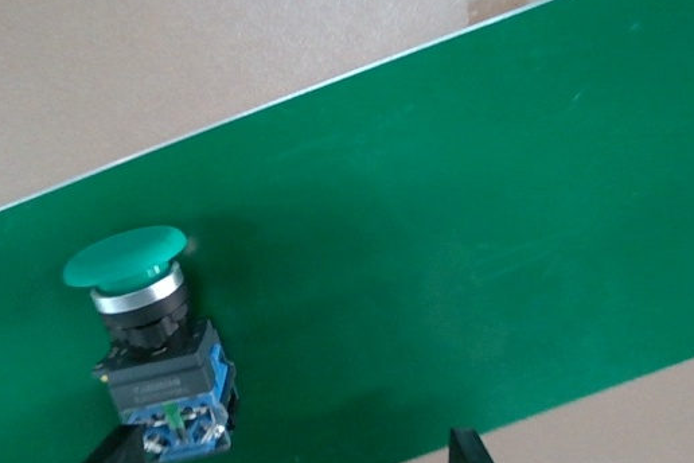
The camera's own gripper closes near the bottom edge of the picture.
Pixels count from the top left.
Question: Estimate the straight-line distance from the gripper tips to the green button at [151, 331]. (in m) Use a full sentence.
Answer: Right now, the green button at [151, 331] is 0.061 metres from the gripper tips.

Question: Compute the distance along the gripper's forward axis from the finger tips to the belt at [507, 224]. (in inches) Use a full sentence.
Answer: Along where the gripper points, the separation between its tips and the belt at [507, 224] is 1.4 inches.

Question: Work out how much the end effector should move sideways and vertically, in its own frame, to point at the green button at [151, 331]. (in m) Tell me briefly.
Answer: Go 0.050 metres left and 0.032 metres up.

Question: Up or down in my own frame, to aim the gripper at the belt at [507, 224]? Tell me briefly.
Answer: The gripper should go up.

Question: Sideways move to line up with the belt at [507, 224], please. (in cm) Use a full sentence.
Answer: Taken left-right from the claw, the belt at [507, 224] is located 7.5 centimetres right.

